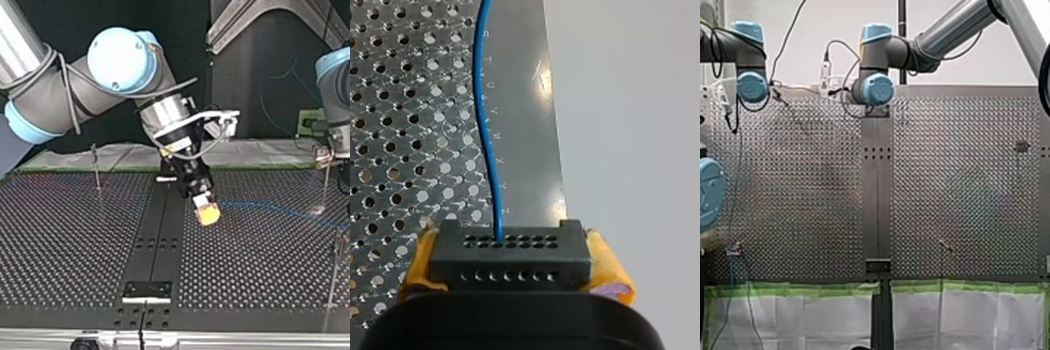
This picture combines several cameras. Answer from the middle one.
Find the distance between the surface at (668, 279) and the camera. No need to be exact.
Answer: 39 cm
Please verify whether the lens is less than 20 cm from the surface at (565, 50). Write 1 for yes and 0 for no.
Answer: 0
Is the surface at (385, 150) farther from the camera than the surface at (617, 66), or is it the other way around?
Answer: The surface at (617, 66)
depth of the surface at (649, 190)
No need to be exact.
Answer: 38 cm
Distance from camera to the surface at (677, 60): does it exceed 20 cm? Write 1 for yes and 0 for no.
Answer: 1
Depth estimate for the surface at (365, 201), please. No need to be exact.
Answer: 33 cm
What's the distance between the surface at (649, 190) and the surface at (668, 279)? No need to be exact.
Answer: 8 cm
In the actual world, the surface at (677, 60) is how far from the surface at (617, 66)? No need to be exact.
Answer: 6 cm
